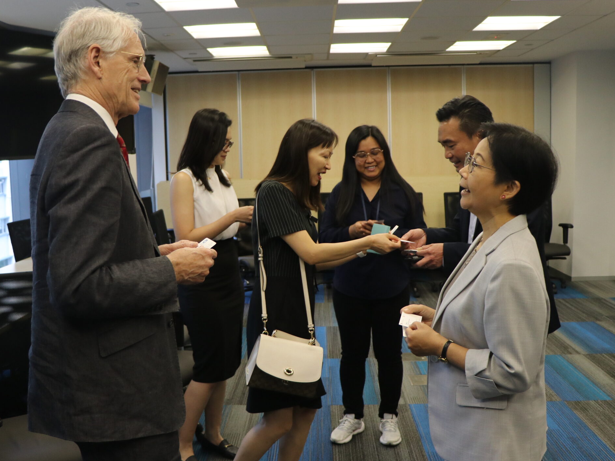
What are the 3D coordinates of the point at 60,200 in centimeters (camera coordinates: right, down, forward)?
(-48, -6, 111)

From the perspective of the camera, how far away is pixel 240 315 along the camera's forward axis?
2723 mm

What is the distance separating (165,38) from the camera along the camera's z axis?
5.48 metres

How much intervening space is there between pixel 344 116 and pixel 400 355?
17.6 feet

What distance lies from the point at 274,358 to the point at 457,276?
26.8 inches

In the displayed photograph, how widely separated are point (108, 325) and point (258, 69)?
22.9ft

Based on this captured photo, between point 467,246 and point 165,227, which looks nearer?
point 467,246

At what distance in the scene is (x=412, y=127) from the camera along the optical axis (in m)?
7.85

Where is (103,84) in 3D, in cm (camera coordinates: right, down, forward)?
(-45, -32, 126)

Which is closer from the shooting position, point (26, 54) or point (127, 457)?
point (127, 457)

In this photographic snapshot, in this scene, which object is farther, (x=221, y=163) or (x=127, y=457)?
(x=221, y=163)

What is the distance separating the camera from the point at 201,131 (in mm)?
2601

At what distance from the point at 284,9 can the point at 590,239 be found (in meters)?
4.77

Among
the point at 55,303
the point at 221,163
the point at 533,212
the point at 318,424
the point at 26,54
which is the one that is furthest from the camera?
the point at 26,54

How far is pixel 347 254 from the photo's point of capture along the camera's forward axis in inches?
83.6

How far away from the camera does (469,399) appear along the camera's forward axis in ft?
4.53

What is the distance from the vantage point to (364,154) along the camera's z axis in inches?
111

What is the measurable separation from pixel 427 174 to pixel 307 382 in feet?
20.6

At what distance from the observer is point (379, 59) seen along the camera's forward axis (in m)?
7.19

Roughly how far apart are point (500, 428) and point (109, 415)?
0.87m

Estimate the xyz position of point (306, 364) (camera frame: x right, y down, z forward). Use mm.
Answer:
(-4, 448, 1956)

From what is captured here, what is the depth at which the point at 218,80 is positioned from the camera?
7.84 meters

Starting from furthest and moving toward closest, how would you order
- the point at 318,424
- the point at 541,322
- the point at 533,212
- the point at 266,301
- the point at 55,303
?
1. the point at 318,424
2. the point at 266,301
3. the point at 533,212
4. the point at 541,322
5. the point at 55,303
